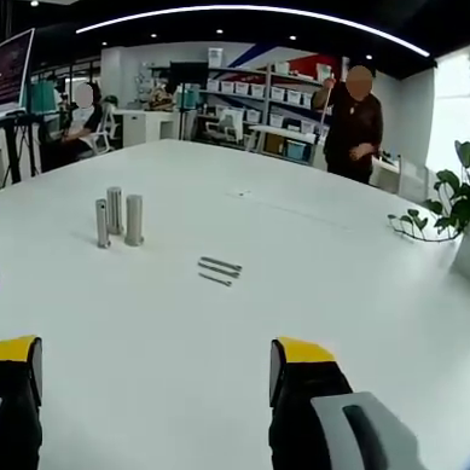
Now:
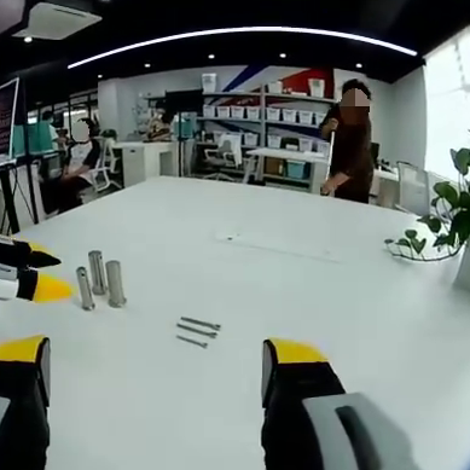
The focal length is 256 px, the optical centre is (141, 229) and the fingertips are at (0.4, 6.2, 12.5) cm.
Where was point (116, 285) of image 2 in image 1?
[135, 221]
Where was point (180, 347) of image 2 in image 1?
[203, 284]
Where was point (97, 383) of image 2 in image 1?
[118, 318]
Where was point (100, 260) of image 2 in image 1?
[119, 196]
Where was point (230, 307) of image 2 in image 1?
[247, 252]
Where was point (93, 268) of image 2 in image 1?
[111, 206]
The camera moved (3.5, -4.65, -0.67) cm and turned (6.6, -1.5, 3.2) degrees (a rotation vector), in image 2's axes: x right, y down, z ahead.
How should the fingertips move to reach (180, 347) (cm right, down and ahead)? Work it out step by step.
Match in image 1: (203, 284)
Lens distortion: large, but it has little effect on this depth
Corrected for the turn = (203, 284) rotated by (-6.6, 1.5, -3.2) degrees = (216, 312)
Shift in x = 216 - 180 = 36 px
Pixels from centre = 216 - 141 = 75 px
Depth = (focal length * move right - pixels from centre * move ahead) / shift = (256 * 3.5 - 75 * (-0.67)) / 36 = (896 - (-50.25)) / 36 = 946.25 / 36 = 26.3 cm
Right of the camera ~ 4.4 cm
Down from the camera ~ 13.3 cm
Offset = (right, down, depth) - fingertips = (4.4, 13.3, 26.3) - (0.4, 6.2, 12.5) = (4.0, 7.1, 13.8) cm
Between the fingers? no
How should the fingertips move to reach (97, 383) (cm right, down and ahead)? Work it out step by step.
Match in image 1: (118, 318)
Lens distortion: too large to triangulate
Depth ~ 22.1 cm
Right of the camera ~ -4.5 cm
Down from the camera ~ 15.6 cm
Offset = (right, down, depth) - fingertips = (-4.5, 15.6, 22.1) - (0.4, 6.2, 12.5) = (-4.9, 9.4, 9.6) cm
Between the fingers? no
